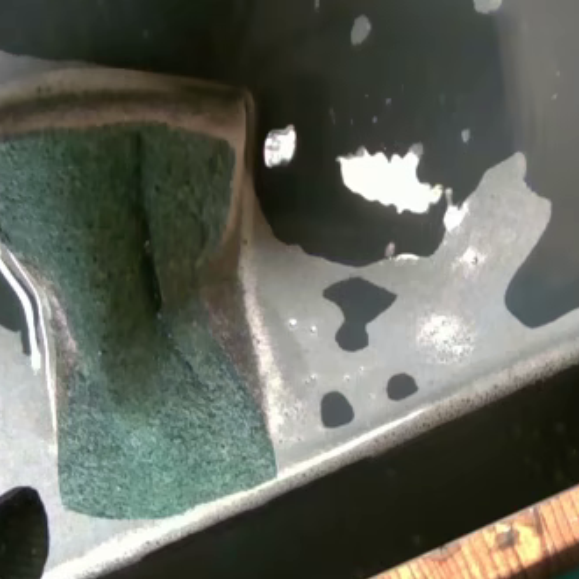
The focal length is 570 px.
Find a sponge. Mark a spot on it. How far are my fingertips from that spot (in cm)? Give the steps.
Where the fingertips would meet: pixel (317, 518), depth ≈ 9.5 cm
Sponge: pixel (97, 157), depth ≈ 9.4 cm
Forward = object depth − fingertip depth = 9.4 − 9.5 = -0.1 cm
Right of the fingertips ≈ -3.6 cm
Down from the fingertips ≈ -6.0 cm
Total distance = √(forward² + right² + down²) = √((-0.1)² + (-3.6)² + (-6.0)²) = 7.0 cm
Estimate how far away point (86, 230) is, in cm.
9.9
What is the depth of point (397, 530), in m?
0.16
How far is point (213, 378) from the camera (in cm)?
12.4
